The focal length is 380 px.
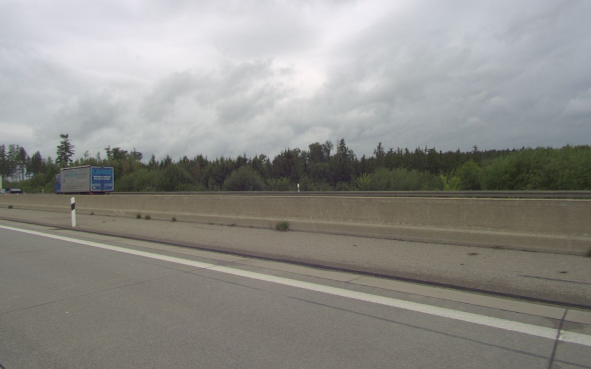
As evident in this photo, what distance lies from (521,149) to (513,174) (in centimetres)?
371

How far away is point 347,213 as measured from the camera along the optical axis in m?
9.25

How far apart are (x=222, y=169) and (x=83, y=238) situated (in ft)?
225

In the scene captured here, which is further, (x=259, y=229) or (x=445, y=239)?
(x=259, y=229)

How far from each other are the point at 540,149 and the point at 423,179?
1345cm

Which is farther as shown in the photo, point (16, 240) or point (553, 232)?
point (16, 240)

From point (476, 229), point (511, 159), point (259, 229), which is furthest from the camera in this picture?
point (511, 159)

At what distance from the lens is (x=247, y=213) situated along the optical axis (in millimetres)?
11200

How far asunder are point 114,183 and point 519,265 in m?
38.2

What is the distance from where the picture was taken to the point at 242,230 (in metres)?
10.8

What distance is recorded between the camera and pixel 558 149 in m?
43.3

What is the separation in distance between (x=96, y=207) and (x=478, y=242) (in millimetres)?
15593

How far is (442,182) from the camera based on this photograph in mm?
50763

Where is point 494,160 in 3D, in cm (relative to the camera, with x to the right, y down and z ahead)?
(2275, -268, 4639)

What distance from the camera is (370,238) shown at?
8.70 meters

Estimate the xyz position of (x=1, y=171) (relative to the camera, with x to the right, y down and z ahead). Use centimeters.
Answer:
(-5077, -212, 6211)

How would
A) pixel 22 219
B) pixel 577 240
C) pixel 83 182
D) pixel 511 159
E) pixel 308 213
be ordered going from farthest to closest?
pixel 511 159 > pixel 83 182 > pixel 22 219 > pixel 308 213 > pixel 577 240

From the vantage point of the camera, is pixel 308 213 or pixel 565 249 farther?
pixel 308 213

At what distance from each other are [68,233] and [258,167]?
63240 millimetres

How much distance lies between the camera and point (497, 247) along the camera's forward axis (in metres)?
7.32

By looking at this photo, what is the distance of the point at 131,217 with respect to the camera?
1481 cm

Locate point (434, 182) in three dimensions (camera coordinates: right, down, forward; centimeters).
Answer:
(1851, -31, 5336)

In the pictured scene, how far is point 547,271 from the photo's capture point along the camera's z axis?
241 inches
